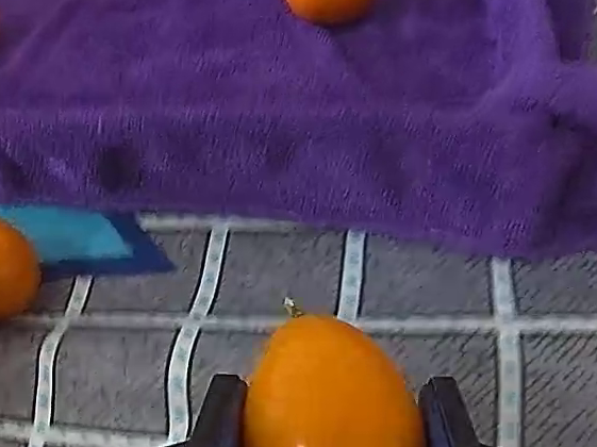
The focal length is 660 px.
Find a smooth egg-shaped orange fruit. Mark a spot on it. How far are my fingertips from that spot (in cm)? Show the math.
Where the fingertips would meet: at (338, 411), depth ≈ 12.9 cm
Smooth egg-shaped orange fruit: at (332, 446), depth ≈ 9.8 cm
Forward = object depth − fingertip depth = 9.8 − 12.9 = -3.1 cm
Right of the fingertips ≈ -0.1 cm
Down from the fingertips ≈ -0.3 cm
Distance = √(forward² + right² + down²) = √((-3.1)² + (-0.1)² + (-0.3)²) = 3.1 cm
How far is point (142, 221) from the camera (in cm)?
21.1
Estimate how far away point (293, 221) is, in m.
0.201
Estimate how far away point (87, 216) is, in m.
0.215
